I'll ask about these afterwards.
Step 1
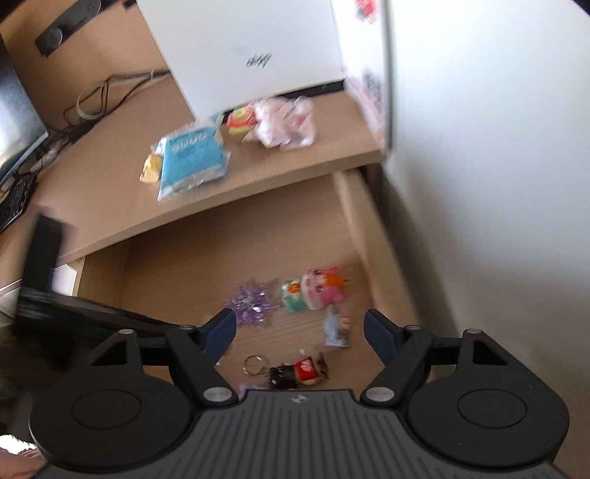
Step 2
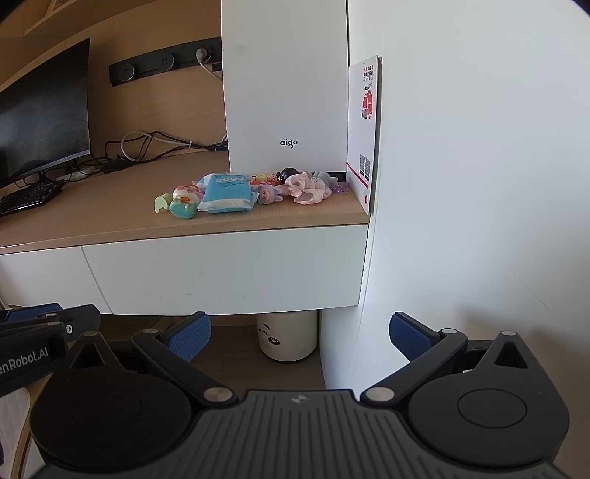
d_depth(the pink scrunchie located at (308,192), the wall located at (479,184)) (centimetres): 24.0
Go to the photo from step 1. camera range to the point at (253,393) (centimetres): 5.7
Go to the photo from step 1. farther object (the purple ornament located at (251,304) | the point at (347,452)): purple ornament located at (251,304)
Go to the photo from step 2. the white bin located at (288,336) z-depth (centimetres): 95.7
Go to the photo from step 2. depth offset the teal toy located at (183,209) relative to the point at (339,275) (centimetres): -7.0
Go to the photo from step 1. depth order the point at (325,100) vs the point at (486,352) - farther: point at (325,100)
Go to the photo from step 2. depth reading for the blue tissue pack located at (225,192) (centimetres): 35.9
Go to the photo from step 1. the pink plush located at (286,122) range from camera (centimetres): 25.0
